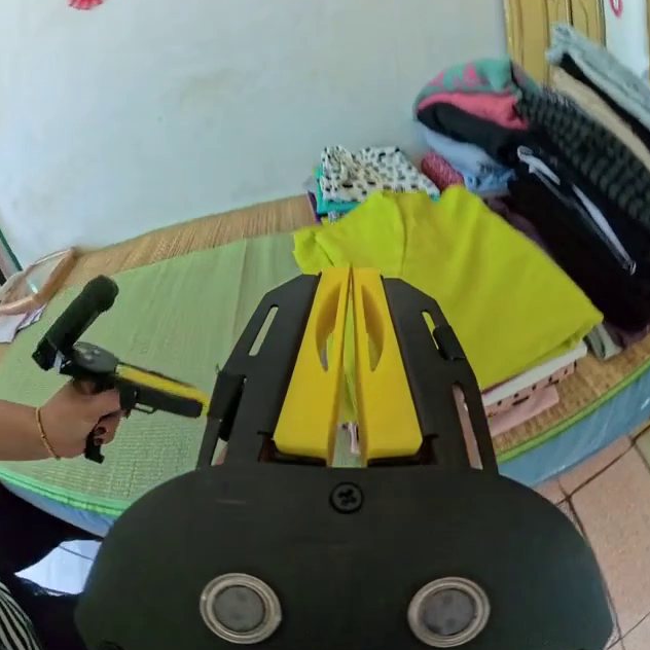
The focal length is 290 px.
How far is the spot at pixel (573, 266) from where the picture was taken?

48.1 centimeters, roughly.

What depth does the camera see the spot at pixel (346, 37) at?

73.3 centimeters, roughly.

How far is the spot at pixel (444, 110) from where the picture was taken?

It's roughly 77.5 centimeters from the lens.

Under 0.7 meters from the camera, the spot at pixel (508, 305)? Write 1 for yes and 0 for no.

1

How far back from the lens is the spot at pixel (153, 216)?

116.5 centimeters from the camera.

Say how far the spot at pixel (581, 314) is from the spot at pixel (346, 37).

Roughly 118.8 centimeters.

